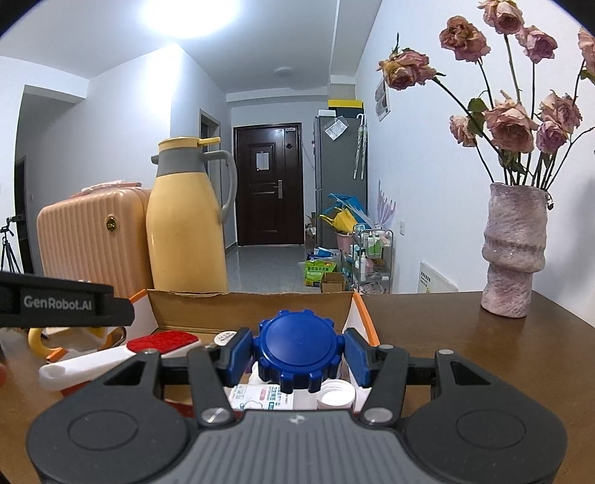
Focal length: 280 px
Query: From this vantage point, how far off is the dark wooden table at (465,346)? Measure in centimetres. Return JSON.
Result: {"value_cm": 34.0}
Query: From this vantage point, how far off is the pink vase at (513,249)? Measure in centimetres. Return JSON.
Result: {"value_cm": 37.0}
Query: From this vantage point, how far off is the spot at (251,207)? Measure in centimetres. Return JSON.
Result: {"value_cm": 464.7}
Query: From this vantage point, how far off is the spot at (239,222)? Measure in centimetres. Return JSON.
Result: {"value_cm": 473.0}
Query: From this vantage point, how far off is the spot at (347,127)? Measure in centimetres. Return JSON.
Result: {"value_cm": 267.9}
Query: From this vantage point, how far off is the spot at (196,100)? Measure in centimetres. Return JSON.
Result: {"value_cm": 281.3}
